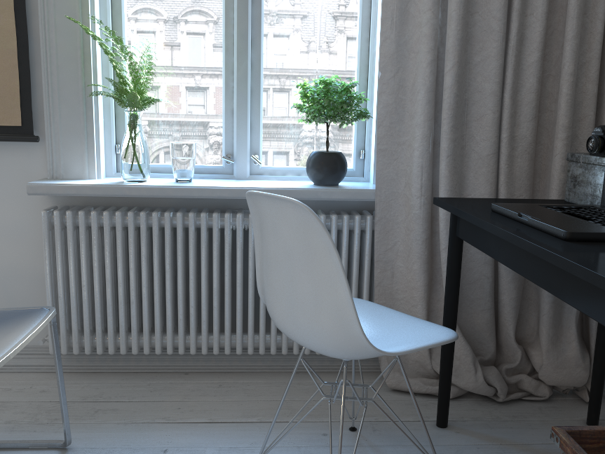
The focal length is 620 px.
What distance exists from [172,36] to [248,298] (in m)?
1.04

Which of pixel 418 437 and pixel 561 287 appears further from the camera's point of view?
pixel 418 437

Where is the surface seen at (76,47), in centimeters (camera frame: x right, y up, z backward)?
(-81, 64, -224)

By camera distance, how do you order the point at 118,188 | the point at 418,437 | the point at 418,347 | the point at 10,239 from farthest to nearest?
the point at 10,239, the point at 118,188, the point at 418,437, the point at 418,347

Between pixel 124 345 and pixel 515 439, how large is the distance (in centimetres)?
141

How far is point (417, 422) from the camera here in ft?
6.81

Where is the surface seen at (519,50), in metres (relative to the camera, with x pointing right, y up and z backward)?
(0.73, 0.60, -2.12)

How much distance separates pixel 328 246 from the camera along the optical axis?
4.57 feet

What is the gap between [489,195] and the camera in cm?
216

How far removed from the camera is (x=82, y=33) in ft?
7.34

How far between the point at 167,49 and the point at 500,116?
126 cm

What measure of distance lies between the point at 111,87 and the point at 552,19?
1606 mm

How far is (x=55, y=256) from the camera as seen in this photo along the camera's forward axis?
7.59ft

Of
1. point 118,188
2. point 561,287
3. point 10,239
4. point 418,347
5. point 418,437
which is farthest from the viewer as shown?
point 10,239

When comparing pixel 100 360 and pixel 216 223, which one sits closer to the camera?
pixel 216 223

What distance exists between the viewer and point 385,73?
2.14 m

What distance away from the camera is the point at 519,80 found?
214 cm

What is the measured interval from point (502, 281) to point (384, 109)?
28.9 inches

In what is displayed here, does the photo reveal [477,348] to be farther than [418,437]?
Yes

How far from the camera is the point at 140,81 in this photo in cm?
222

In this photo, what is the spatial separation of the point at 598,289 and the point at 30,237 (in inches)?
79.1

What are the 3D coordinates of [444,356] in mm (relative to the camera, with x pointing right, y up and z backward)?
(458, -421, -2001)

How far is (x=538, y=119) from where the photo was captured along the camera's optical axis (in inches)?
87.1
